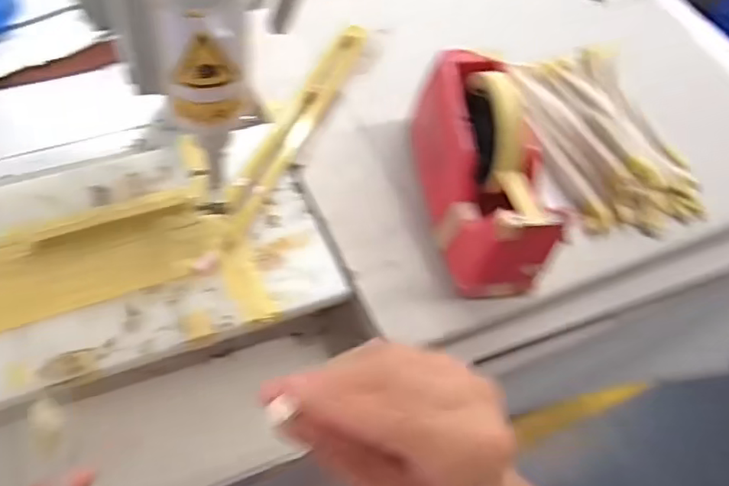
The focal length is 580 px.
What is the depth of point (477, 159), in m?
0.458
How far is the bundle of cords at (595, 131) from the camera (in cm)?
57.7
